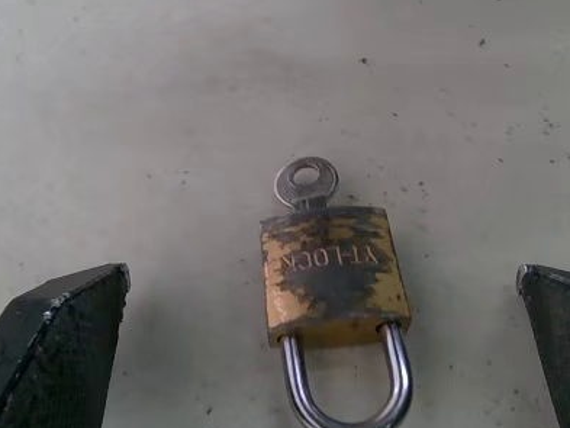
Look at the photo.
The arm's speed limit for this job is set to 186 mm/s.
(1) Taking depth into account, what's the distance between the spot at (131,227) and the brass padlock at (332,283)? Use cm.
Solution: Around 5 cm
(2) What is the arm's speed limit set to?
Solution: 186 mm/s
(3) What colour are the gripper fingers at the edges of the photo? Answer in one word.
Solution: Black
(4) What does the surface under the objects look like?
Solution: It is mostly plain with small dark specks scattered over it.
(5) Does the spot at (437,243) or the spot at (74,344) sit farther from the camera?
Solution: The spot at (437,243)
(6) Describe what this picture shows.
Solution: A worn padlock with a key in it lies on a pale, speckled surface between two dark gripper fingers.
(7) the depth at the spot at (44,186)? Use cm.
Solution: Around 12 cm
